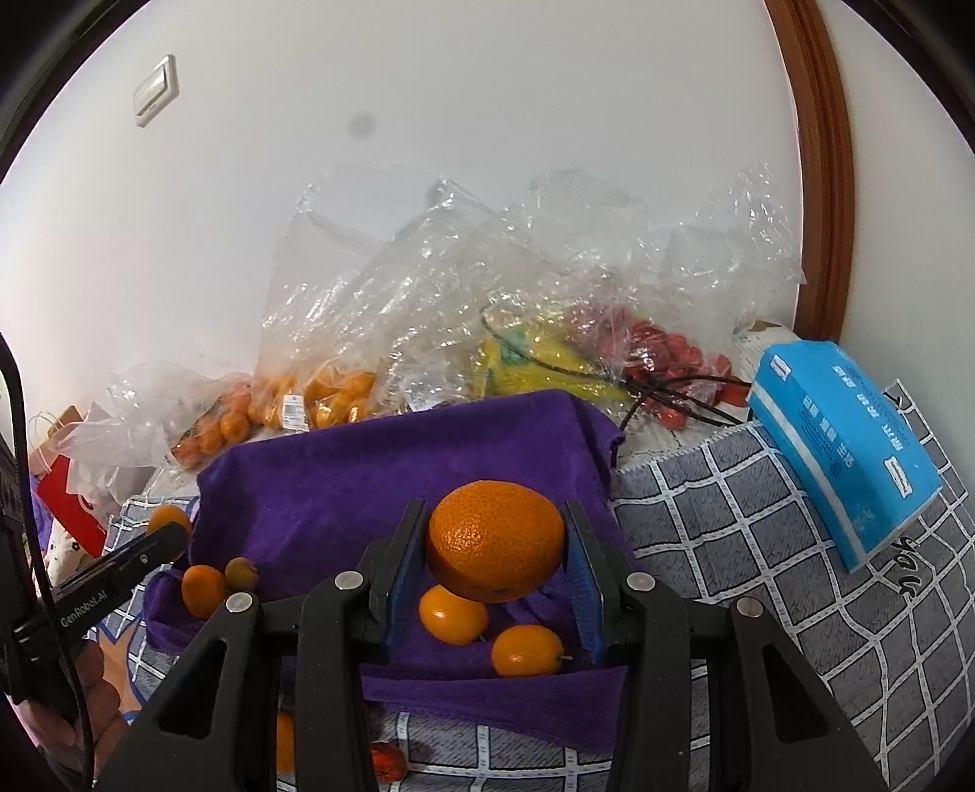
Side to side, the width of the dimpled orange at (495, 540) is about 1.5 in.
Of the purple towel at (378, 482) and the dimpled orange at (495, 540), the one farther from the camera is the purple towel.
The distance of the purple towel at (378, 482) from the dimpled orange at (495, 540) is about 8.4 in.
